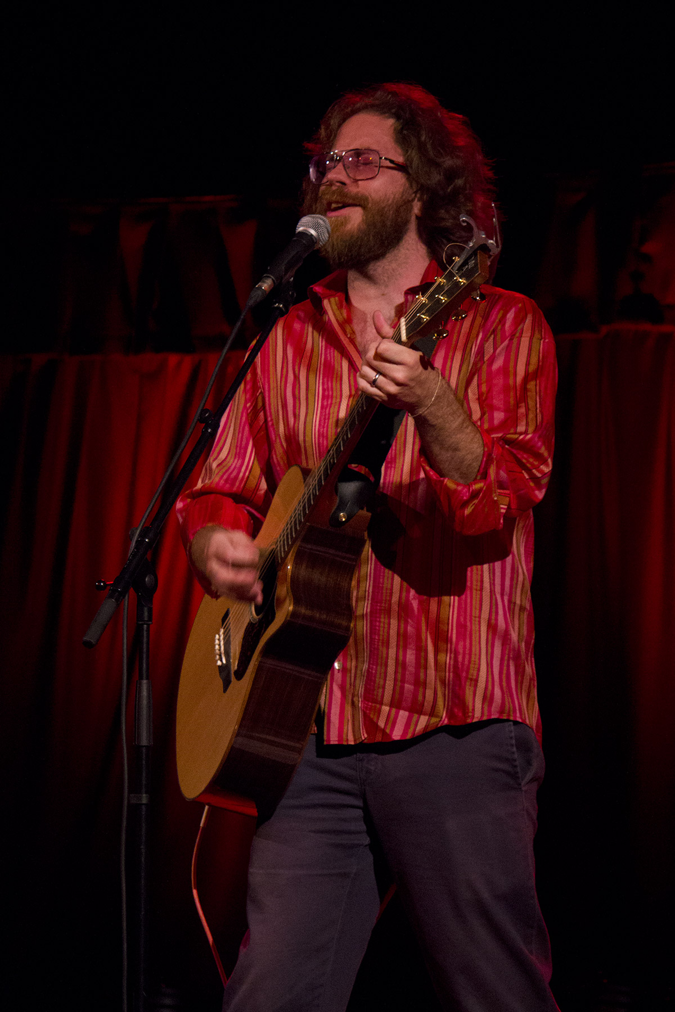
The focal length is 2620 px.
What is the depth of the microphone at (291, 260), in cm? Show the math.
Edge pixels: (316, 214), (253, 307)
Real size parallel to the image plane ≈ 16.4 cm
Size in the image = √((316 - 253)² + (307 - 214)²) = 112 px
Depth = focal length × real size / size in the image = 2620 × 16.4 / 112 = 383.6 cm
